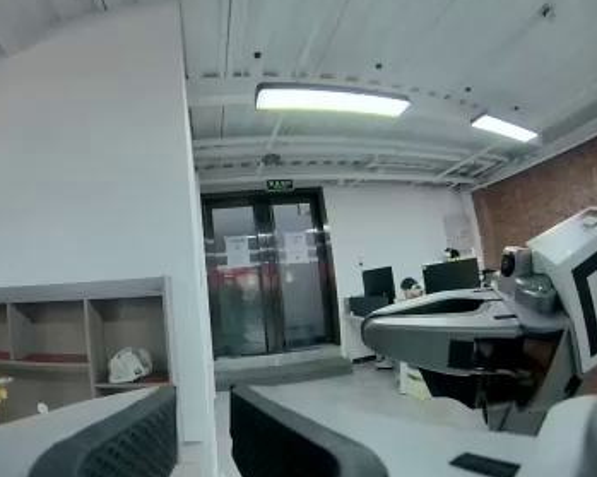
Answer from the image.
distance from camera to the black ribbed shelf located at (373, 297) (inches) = black ribbed shelf not found
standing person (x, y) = not visible
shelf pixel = (59, 337)
